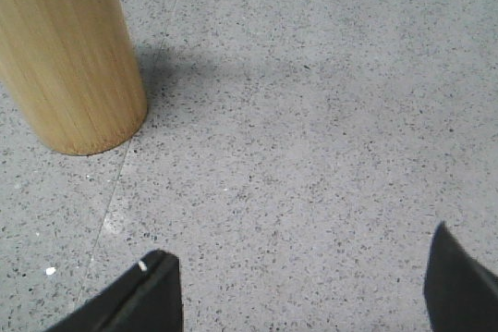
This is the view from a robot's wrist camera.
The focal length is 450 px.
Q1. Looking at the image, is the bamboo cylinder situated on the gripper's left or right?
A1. left

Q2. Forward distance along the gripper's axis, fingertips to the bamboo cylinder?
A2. about 6.1 inches

